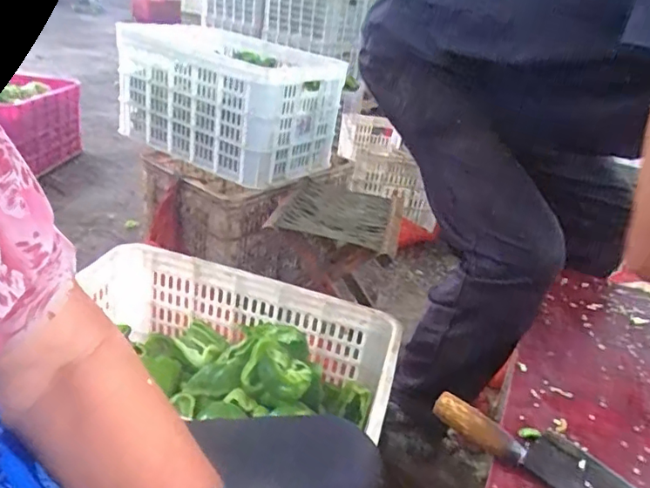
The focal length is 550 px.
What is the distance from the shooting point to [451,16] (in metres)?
0.51

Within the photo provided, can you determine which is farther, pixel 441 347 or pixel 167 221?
pixel 167 221

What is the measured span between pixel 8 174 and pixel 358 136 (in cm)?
133.9

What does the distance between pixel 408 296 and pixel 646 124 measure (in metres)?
0.78

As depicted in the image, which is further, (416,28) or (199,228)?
(199,228)

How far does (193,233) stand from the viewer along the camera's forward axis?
119.5 centimetres

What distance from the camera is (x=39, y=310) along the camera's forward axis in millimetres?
287

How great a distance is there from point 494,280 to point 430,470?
1.223 feet

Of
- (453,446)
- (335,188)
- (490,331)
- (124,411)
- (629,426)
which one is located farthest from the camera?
(335,188)

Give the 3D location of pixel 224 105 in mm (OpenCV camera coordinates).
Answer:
(-200, -275, 1091)

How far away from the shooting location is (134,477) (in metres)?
0.31

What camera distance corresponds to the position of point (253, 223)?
1.13 meters

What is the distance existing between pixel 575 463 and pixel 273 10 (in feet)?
2.74

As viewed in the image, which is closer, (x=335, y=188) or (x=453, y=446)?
(x=453, y=446)

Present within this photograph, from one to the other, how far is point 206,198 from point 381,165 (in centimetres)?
50.7

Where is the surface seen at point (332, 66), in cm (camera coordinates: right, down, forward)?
(1.5, -36.7, 113.6)

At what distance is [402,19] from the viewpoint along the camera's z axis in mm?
638

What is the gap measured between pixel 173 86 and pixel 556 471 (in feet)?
3.27

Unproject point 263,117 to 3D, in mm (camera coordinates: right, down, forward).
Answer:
(-122, -252, 1090)

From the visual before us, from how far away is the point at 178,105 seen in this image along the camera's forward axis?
1.17 meters

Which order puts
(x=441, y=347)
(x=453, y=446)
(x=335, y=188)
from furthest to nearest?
(x=335, y=188), (x=453, y=446), (x=441, y=347)

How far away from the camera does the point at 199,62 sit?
110.1cm

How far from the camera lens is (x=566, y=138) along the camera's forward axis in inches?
29.01
